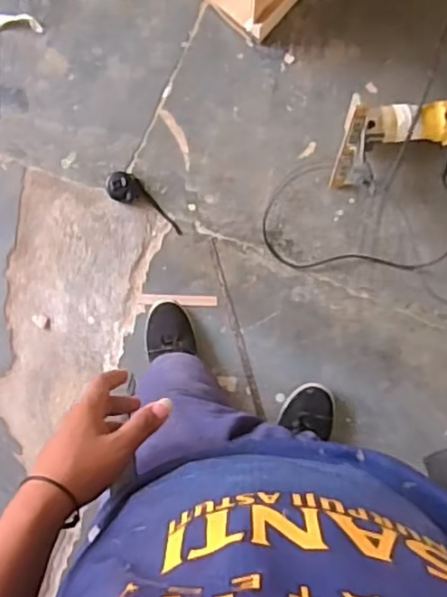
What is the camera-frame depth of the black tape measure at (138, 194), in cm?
136.5
